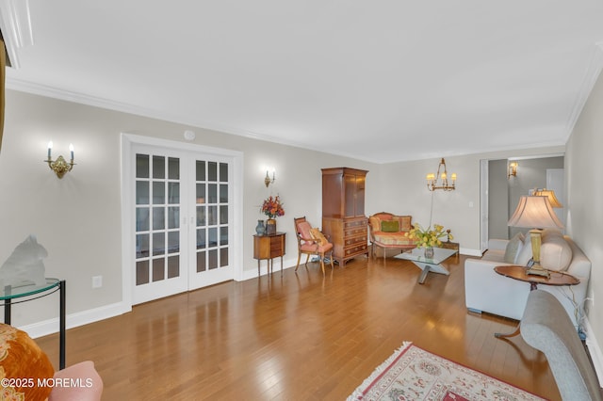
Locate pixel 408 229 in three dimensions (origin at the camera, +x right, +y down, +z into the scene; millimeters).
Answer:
(2751, 739, 6730)

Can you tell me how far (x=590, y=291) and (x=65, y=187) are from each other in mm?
5398

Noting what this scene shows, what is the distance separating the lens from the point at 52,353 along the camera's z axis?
235 centimetres

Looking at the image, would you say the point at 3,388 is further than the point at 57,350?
No

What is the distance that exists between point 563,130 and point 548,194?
1.07 metres

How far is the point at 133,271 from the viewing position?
3.32 m

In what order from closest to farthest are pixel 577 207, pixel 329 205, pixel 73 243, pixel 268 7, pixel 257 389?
1. pixel 268 7
2. pixel 257 389
3. pixel 73 243
4. pixel 577 207
5. pixel 329 205

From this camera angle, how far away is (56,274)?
8.93 feet

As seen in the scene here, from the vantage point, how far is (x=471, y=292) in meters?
3.18

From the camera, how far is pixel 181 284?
12.5 feet

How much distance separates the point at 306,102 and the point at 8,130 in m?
2.91

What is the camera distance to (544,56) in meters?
2.08

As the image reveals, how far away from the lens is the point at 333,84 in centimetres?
256

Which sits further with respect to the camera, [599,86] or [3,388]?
[599,86]

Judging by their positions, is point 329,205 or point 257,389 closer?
point 257,389

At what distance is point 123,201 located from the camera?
124 inches

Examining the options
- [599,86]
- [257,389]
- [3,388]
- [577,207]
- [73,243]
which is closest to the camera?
[3,388]

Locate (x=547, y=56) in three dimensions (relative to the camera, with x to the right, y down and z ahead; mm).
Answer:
(1949, -1144, 2070)

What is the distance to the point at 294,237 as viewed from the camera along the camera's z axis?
5199mm

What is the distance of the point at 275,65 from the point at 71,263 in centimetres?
296

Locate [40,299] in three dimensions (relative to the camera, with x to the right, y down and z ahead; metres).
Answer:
(-2.61, 1.00, 2.62)

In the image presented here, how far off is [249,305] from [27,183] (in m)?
2.66

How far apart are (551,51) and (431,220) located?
528 cm
